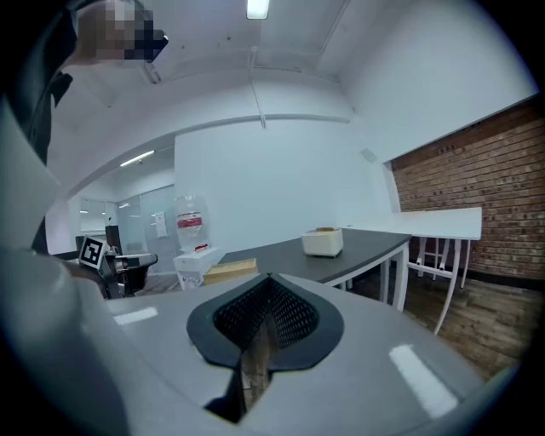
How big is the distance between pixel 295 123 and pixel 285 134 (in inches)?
7.14

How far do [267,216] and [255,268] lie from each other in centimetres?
66.6

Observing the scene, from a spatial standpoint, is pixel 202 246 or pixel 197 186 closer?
pixel 202 246

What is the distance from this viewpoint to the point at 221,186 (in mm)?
1100

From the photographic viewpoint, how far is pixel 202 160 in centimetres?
108.4

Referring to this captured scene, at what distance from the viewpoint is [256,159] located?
3.760 feet

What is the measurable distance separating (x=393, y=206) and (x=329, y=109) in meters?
1.35

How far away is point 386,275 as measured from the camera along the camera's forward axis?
0.71 m

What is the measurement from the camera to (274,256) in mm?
785

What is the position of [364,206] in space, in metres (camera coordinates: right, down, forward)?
(0.992, -0.079, 1.272)

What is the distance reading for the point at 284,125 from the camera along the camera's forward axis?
1194 mm

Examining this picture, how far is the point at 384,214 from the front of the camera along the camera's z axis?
1221 mm

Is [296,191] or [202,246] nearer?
[202,246]

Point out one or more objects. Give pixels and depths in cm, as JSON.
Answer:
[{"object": "wooden box", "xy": [229, 269], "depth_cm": 48.7}, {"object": "cream box", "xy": [323, 243], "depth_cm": 59.7}]

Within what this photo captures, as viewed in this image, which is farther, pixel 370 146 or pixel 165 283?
pixel 165 283

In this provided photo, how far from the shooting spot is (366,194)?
1.28 metres

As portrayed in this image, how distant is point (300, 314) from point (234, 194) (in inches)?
44.43

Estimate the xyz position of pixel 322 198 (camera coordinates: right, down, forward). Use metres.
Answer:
(0.464, -0.143, 1.208)
